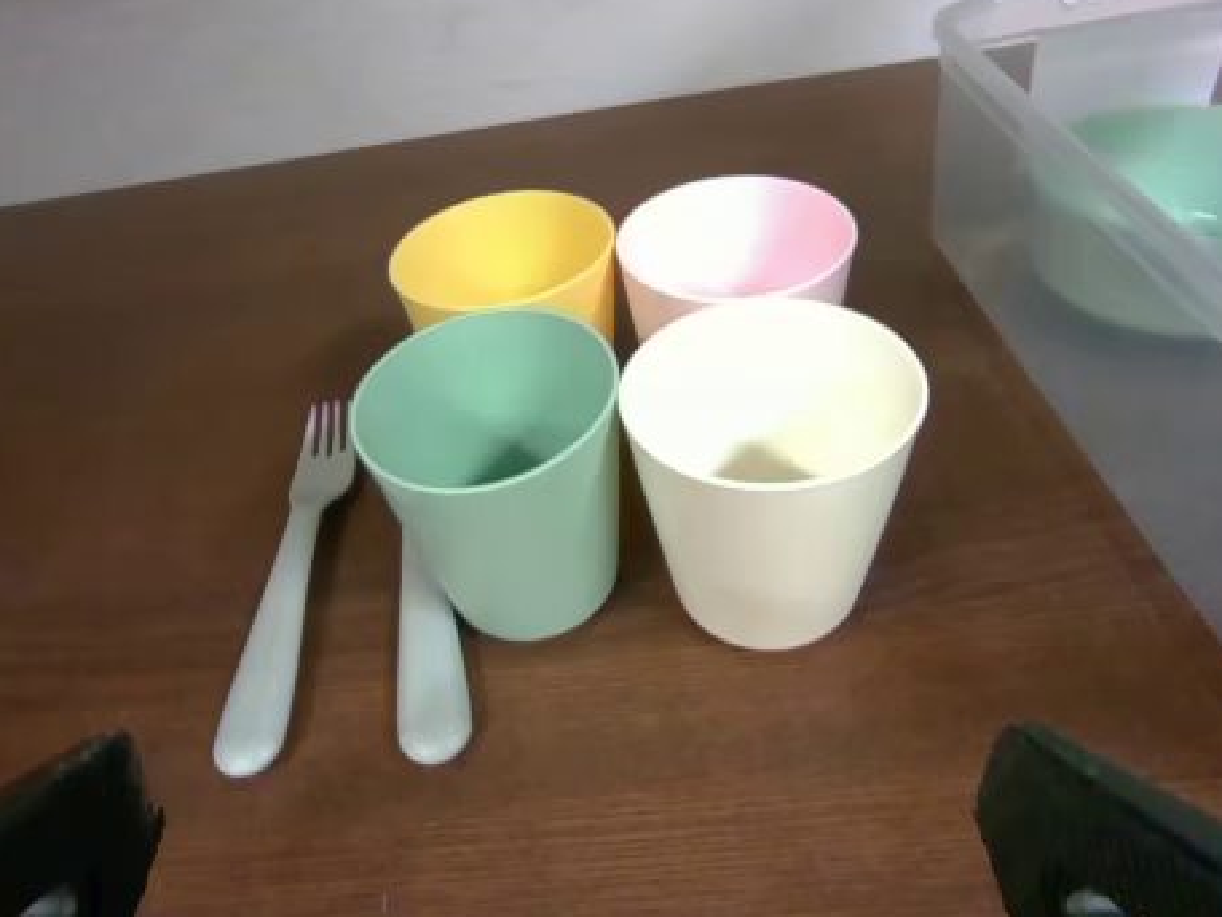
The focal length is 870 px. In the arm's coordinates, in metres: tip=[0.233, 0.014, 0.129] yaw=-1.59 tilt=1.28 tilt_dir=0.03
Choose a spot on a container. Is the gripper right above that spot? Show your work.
Container: pixel (1217, 384)
Where the gripper would land: below the image
Gap right in the image: about 0.156 m
Gap up in the image: about 0.132 m
Image right, in the arm's axes = (cos(yaw), sin(yaw)) = (cos(-1.59), sin(-1.59)) = (-0.019, -1.000)
Image up, in the arm's axes = (-sin(yaw), cos(yaw)) = (1.000, -0.019)
Move = gap right * image right + gap up * image up = 0.156 * (-0.019, -1.000) + 0.132 * (1.000, -0.019) = (0.129, -0.159) m
Goal = tip + move = (0.233, 0.014) + (0.129, -0.159) = (0.362, -0.145) m
Distance to move = sqrt(0.129^2 + (-0.159)^2) = 0.205 m
Lined up (within 0.02 m)? 0.205 >= 0.02, so no
